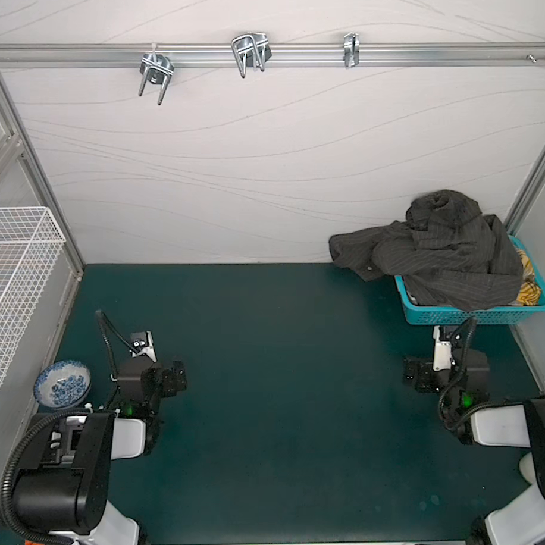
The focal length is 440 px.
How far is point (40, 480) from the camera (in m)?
0.463
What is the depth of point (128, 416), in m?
0.757
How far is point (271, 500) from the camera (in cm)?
83.1
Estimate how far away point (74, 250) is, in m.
1.213
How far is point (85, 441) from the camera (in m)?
0.491
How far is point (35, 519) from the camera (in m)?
0.448
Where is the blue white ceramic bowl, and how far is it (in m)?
(63, 385), 0.980 m
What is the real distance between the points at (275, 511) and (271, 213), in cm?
71.0
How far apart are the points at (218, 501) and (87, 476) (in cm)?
43.4
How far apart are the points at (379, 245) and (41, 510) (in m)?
0.958
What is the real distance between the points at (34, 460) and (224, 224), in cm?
80.1
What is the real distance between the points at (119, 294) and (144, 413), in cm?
53.4
